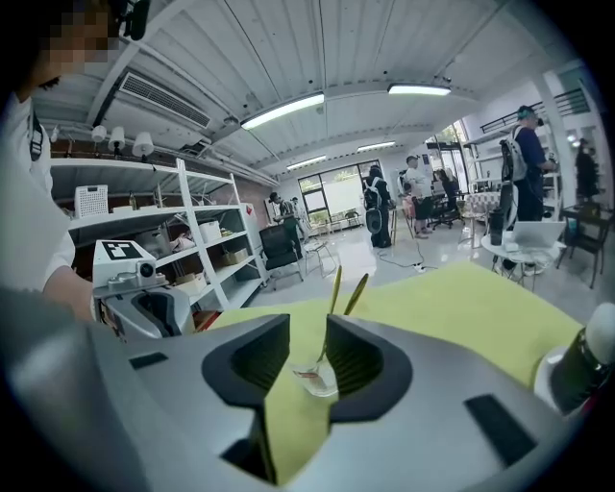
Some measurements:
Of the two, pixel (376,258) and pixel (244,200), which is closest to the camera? pixel (376,258)
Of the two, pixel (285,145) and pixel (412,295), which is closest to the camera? pixel (412,295)
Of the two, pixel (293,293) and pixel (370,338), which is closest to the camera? pixel (370,338)
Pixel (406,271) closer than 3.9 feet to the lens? no
